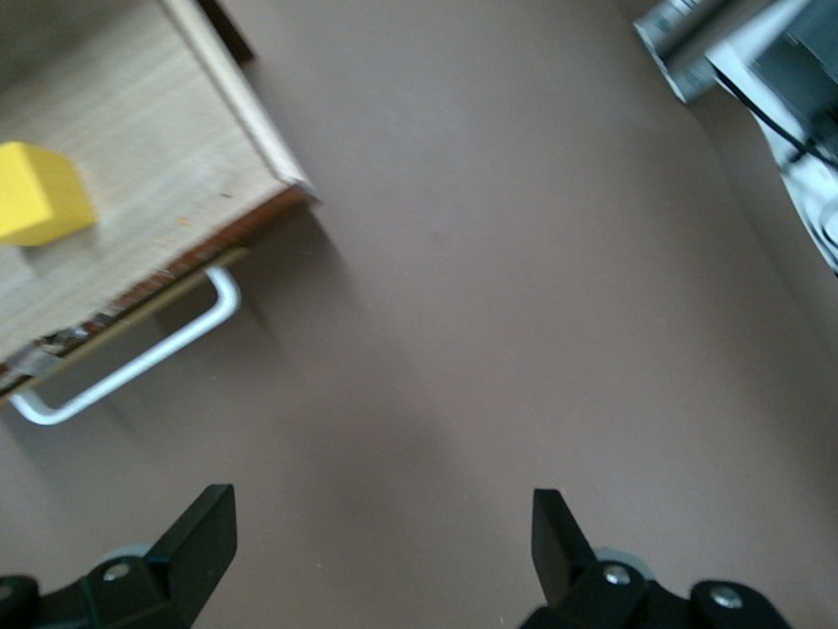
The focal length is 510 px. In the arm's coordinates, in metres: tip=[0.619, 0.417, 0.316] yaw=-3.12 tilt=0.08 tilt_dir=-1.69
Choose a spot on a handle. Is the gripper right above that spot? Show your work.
Handle: at (28, 402)
Going straight down, the gripper lands at: (404, 368)
Error right in the image: about -0.253 m
Error up in the image: about -0.003 m
Image right, in the arm's axes = (cos(yaw), sin(yaw)) = (cos(-3.12), sin(-3.12)) = (-1.000, -0.022)
Image up, in the arm's axes = (-sin(yaw), cos(yaw)) = (0.022, -1.000)
Move = error right * image right + error up * image up = -0.253 * (-1.000, -0.022) + (-0.003) * (0.022, -1.000) = (0.253, 0.009) m
Target = tip + move = (0.619, 0.417) + (0.253, 0.009) = (0.872, 0.426) m
Distance to move = sqrt(0.253^2 + 0.009^2) = 0.253 m
Lined up (within 0.02 m)? 0.253 >= 0.02, so no
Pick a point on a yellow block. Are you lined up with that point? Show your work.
Yellow block: at (45, 206)
Going straight down, the gripper lands at: (404, 368)
Error right in the image: about -0.214 m
Error up in the image: about 0.125 m
Image right, in the arm's axes = (cos(yaw), sin(yaw)) = (cos(-3.12), sin(-3.12)) = (-1.000, -0.022)
Image up, in the arm's axes = (-sin(yaw), cos(yaw)) = (0.022, -1.000)
Move = error right * image right + error up * image up = -0.214 * (-1.000, -0.022) + 0.125 * (0.022, -1.000) = (0.217, -0.120) m
Target = tip + move = (0.619, 0.417) + (0.217, -0.120) = (0.836, 0.297) m
Distance to move = sqrt(0.217^2 + (-0.120)^2) = 0.248 m
Lined up (within 0.02 m)? 0.248 >= 0.02, so no
